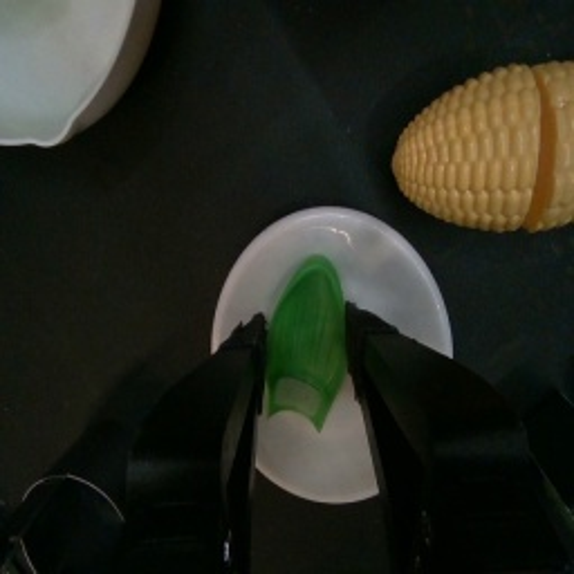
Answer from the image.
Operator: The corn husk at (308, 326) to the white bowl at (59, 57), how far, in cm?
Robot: 13.8 centimetres.
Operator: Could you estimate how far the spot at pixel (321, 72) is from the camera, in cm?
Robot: 14.1 centimetres.
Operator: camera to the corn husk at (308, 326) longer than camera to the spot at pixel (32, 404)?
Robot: No.
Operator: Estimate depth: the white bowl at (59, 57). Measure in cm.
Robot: 15.1 centimetres.
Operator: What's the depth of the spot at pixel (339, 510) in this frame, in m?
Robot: 0.171 metres.
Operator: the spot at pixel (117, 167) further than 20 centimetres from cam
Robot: No.
